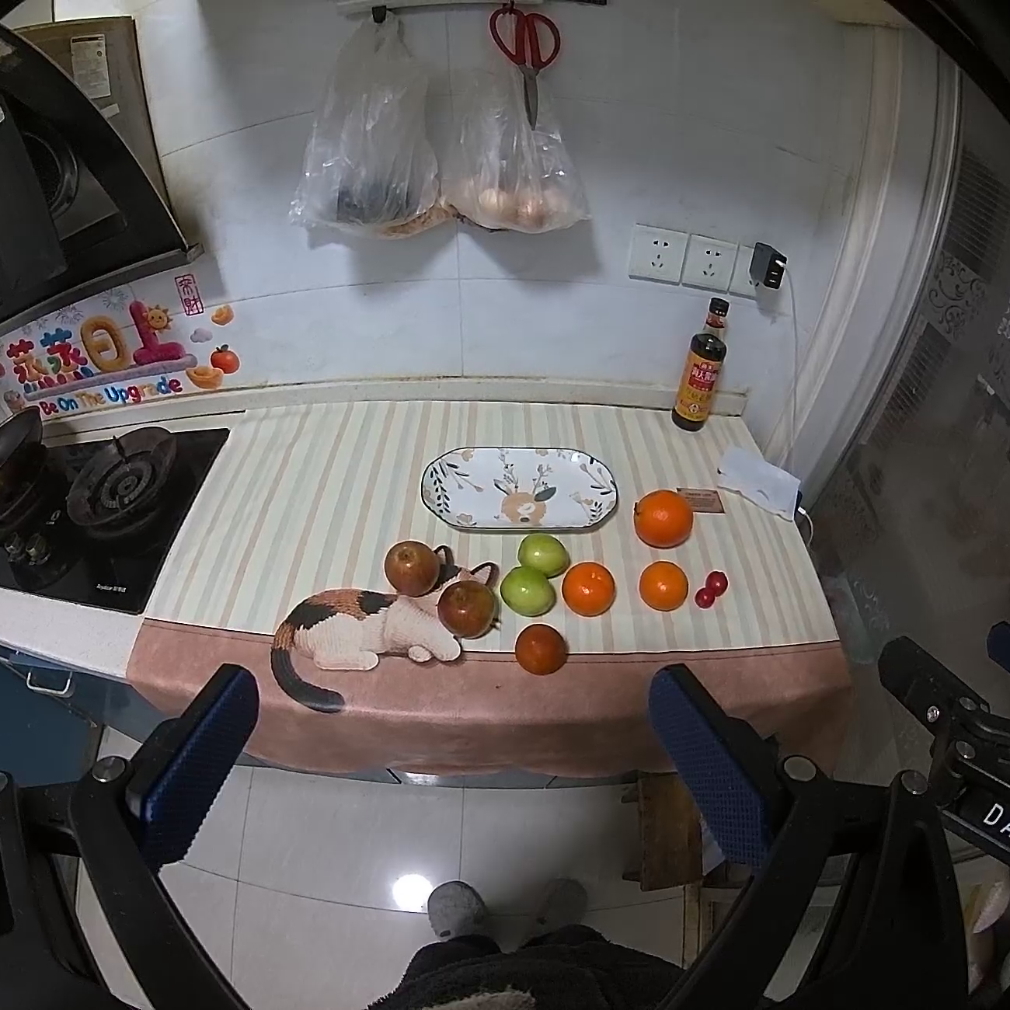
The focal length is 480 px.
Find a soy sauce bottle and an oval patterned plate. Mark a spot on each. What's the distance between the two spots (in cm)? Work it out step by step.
Soy sauce bottle: at (700, 373), depth ~ 67.4 cm
Oval patterned plate: at (593, 470), depth ~ 67.8 cm
Difference across the image ~ 25.9 cm
Depth difference = 67.8 - 67.4 = 0.4 cm
Straight-line distance = sqrt(difference across the image**2 + depth difference**2) = sqrt(25.9**2 + 0.4**2) = 25.9 cm
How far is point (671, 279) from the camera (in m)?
0.61
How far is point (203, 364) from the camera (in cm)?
78.8
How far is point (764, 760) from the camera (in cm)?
7.0
